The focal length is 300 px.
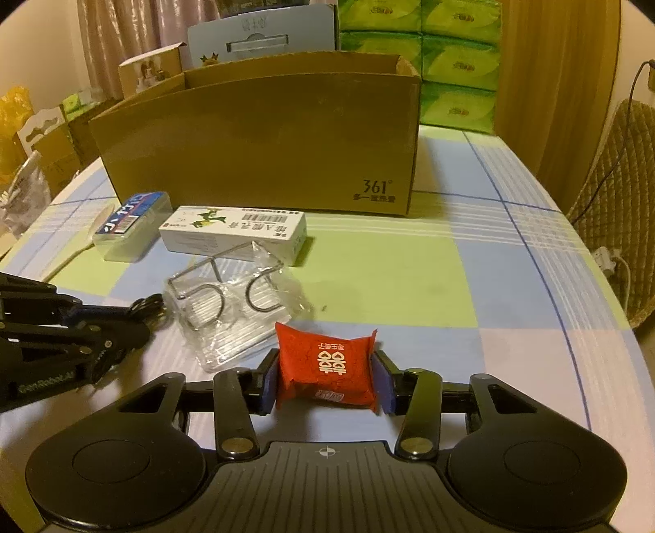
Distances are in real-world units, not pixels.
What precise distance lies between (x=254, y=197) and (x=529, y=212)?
0.295 m

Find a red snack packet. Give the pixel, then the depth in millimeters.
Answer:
[326,367], 131 millimeters

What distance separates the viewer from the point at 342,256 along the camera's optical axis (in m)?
0.239

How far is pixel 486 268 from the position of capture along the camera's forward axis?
0.224 metres

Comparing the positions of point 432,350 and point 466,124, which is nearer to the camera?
point 432,350

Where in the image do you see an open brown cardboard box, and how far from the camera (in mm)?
[262,135], 231 mm

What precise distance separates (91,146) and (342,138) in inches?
50.69

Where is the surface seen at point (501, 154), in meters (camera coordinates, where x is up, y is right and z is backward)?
(0.197, 0.267, -0.385)

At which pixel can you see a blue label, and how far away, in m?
[139,208], 0.261 m

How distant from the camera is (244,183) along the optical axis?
0.269 m

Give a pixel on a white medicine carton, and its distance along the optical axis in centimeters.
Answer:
[233,230], 22.8 centimeters

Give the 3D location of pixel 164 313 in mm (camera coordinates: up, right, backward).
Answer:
(-22, -119, -203)

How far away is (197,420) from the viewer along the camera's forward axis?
0.146 meters

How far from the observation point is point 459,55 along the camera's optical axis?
351mm

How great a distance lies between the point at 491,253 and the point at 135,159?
14.14 inches

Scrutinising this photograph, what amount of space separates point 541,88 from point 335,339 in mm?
826

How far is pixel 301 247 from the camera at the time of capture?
0.249 m

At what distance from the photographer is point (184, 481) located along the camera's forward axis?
4.3 centimetres

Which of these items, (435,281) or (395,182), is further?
(395,182)

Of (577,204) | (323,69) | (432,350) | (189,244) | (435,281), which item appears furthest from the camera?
(577,204)

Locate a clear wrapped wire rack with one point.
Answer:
(238, 304)

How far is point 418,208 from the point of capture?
0.931 ft
